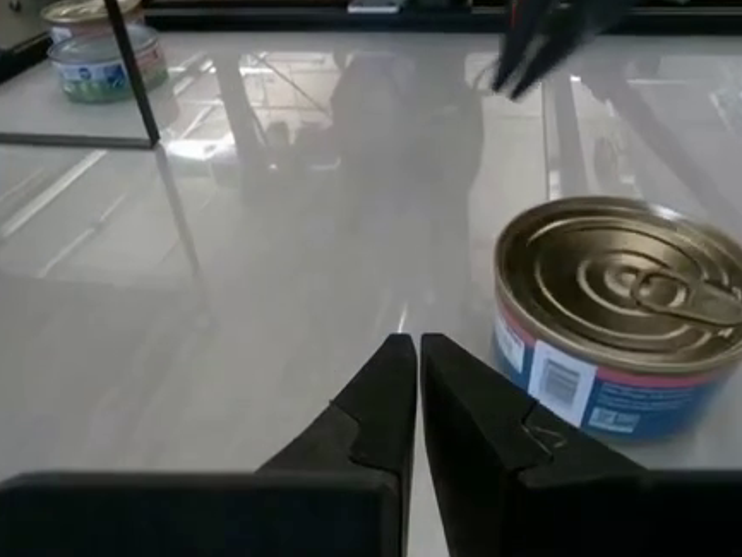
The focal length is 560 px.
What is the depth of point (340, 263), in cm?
26.8
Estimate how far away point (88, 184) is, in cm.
33.9
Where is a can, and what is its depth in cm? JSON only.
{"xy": [633, 295], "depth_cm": 17.2}
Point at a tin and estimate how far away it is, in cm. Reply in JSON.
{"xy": [74, 16], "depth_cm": 43.0}
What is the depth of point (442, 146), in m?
0.35
